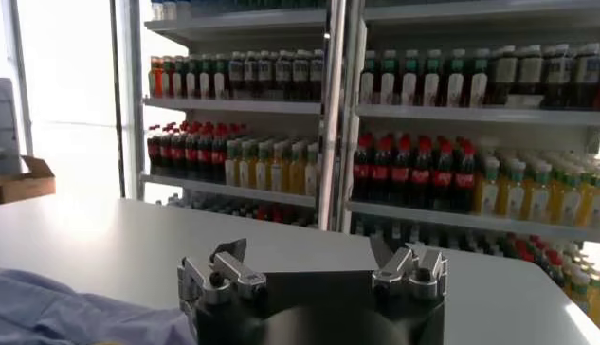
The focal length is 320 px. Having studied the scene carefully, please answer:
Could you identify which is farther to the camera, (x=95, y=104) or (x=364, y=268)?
(x=95, y=104)

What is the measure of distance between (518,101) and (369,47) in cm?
62.6

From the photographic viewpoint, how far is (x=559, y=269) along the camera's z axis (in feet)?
3.317

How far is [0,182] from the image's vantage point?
7.906 feet

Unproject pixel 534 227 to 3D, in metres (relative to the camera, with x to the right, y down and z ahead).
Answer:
(0.732, 0.173, 0.968)

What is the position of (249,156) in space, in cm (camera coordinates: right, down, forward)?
(-21.0, -6.5, 131.8)

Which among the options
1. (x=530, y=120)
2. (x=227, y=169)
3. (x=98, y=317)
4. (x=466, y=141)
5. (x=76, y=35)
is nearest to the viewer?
(x=98, y=317)

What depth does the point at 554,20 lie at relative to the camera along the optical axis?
1.051 meters

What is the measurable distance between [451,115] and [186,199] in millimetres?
1269

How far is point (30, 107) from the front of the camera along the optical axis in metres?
2.675

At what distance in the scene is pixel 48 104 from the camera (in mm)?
2592

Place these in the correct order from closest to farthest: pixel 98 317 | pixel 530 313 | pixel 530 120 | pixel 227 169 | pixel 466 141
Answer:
pixel 98 317 < pixel 530 313 < pixel 530 120 < pixel 466 141 < pixel 227 169

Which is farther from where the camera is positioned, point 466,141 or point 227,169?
point 227,169

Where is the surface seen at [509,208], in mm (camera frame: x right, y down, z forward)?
(679, 118, 1006)

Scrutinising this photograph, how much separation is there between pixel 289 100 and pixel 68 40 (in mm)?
2176

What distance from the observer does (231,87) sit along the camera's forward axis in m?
1.335

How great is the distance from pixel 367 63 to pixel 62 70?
8.316 feet

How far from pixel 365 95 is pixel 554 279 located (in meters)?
0.874

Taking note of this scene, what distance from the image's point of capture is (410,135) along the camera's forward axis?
1.378 meters

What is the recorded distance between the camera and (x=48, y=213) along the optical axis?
73.3cm

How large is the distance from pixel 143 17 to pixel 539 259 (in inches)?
96.84

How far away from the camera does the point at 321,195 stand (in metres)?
1.096

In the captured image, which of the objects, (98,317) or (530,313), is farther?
(530,313)
